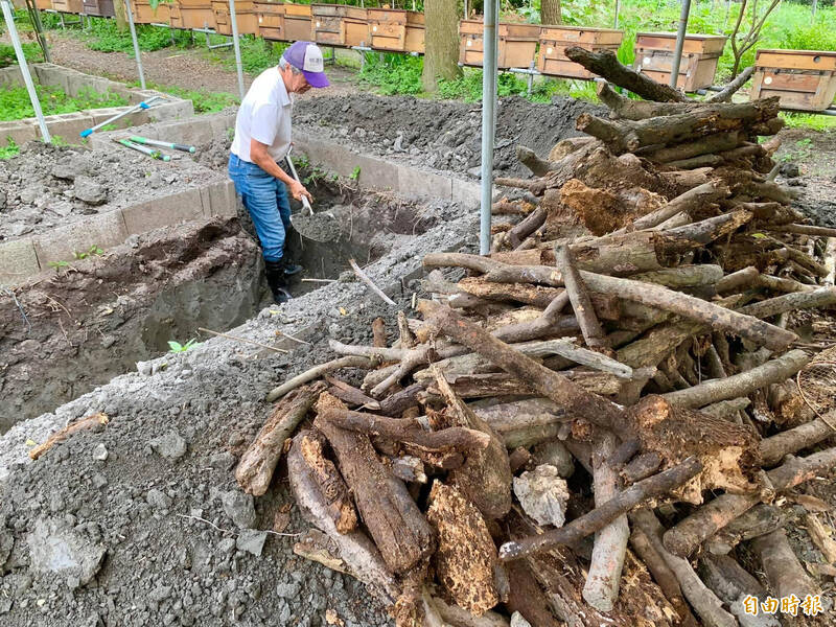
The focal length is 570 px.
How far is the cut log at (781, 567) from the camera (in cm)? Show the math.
Endpoints: (763, 536), (801, 598)
Actual size ≈ 25.6 cm
Size in the image = √((801 - 763)² + (598 - 536)²) = 73 px
Depth = focal length · actual size / size in the image = 570 · 25.6 / 73 = 199.9 cm
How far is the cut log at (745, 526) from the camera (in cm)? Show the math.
Endpoints: (705, 548), (783, 510)
Actual size ≈ 31.1 cm
Size in the image = √((783 - 705)² + (548 - 510)²) = 87 px
Depth = focal length · actual size / size in the image = 570 · 31.1 / 87 = 203.8 cm
